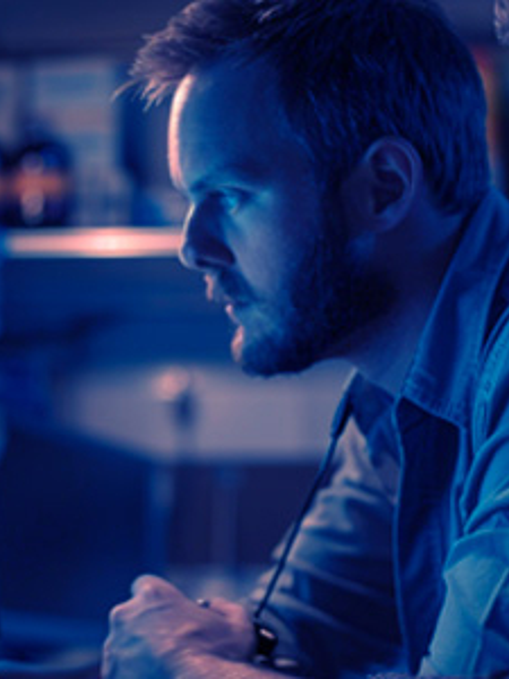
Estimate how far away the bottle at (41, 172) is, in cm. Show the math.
Opposite edges: (40, 129), (43, 227)
True size ≈ 17.1 cm
Size in the image = √((43 − 40)² + (227 − 129)²) = 98 px
Focal length ≈ 1330 px
Depth = focal length × true size / size in the image = 1330 × 17.1 / 98 = 232.1 cm
